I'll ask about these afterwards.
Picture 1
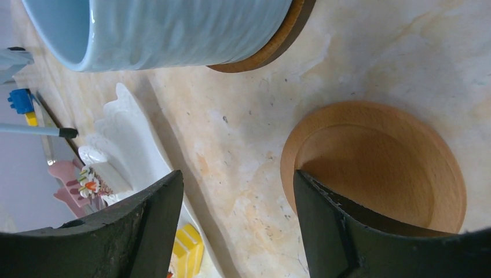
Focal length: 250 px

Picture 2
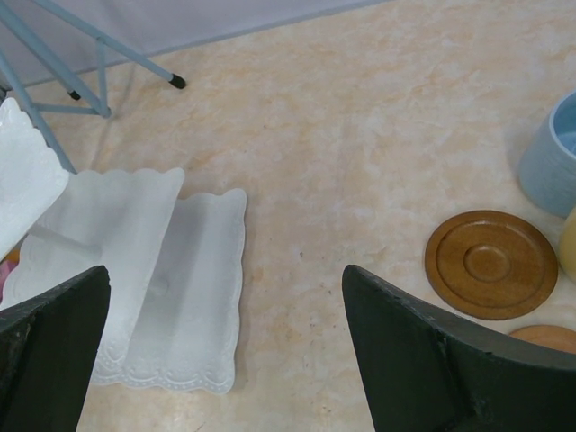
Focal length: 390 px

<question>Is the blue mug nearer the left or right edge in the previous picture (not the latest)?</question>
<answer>Left.</answer>
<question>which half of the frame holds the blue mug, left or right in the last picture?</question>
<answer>Right.</answer>
